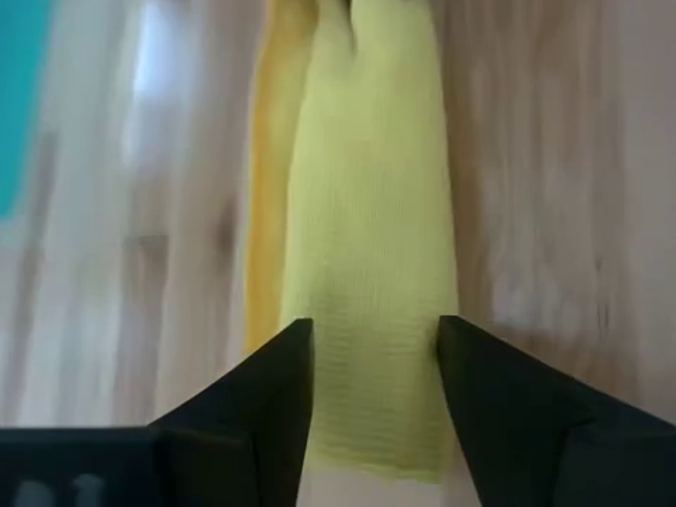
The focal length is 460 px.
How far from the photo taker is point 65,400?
0.245 m

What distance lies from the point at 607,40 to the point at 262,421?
5.08 inches

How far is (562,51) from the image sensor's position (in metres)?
0.128

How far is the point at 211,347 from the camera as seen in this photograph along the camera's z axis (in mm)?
186

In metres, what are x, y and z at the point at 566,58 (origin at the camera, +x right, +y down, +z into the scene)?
(0.063, -0.054, 0.127)

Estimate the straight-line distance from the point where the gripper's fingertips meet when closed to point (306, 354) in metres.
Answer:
0.024

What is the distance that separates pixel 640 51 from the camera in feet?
0.384

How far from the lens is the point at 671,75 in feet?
0.369

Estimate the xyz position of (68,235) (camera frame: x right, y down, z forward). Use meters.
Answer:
(-0.164, -0.011, 0.273)

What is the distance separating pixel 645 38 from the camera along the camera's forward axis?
117mm

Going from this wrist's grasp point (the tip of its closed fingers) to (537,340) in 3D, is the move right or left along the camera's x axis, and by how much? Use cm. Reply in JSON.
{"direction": "right", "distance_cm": 4.4}

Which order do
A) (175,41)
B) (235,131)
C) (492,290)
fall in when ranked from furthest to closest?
(175,41)
(235,131)
(492,290)

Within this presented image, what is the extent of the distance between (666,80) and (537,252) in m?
0.051

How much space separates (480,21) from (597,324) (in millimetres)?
97

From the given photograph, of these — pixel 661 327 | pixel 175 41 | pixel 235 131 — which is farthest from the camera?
pixel 175 41

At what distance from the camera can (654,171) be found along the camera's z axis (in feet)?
0.365

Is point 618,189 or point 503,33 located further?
point 503,33

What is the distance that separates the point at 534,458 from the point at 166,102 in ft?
0.765

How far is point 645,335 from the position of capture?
4.20 inches

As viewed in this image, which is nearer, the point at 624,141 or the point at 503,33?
the point at 624,141

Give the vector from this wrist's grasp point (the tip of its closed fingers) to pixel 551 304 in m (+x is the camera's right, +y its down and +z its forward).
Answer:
(0.047, -0.007, 0.010)

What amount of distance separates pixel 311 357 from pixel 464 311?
5.6cm

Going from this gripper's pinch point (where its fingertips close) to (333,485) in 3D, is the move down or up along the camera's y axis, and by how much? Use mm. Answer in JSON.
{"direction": "down", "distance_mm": 54}

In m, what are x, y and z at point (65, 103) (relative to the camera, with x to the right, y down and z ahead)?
(-0.185, -0.102, 0.305)

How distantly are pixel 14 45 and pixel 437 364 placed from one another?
0.380 metres

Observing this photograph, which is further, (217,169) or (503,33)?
(217,169)

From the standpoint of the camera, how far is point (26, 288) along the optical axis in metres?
0.294
